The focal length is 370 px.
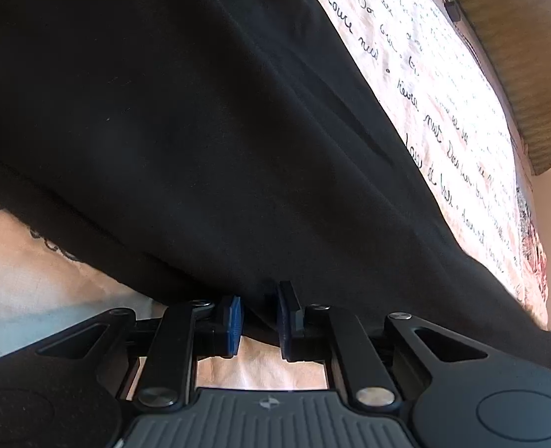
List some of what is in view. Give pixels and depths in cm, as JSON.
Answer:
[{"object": "olive cloud-shaped headboard", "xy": [520, 18], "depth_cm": 117.2}, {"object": "black pants", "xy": [134, 79], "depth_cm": 12.8}, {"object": "bed", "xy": [377, 34], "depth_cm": 34.7}]

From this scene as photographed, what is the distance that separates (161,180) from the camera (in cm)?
13.3

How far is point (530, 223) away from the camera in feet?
3.868

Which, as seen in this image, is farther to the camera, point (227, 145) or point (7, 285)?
point (227, 145)

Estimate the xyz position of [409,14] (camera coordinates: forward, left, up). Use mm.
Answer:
(458, -201, 306)

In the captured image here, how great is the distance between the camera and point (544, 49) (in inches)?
49.43

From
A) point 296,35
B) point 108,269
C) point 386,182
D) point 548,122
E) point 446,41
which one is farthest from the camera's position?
point 548,122

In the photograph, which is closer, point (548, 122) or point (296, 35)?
point (296, 35)

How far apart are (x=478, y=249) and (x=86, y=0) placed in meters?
0.508

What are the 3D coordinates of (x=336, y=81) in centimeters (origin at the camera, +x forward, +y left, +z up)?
(23.7, -4.2, 9.6)

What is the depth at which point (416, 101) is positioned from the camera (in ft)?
1.240

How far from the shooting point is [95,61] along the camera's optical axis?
116 millimetres

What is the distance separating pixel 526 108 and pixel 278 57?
2043 millimetres

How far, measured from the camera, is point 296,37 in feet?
0.711

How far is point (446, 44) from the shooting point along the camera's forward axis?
23.33 inches

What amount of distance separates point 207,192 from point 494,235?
1.821 feet

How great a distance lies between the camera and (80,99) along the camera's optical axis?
0.110 metres

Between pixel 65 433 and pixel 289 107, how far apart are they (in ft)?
0.546
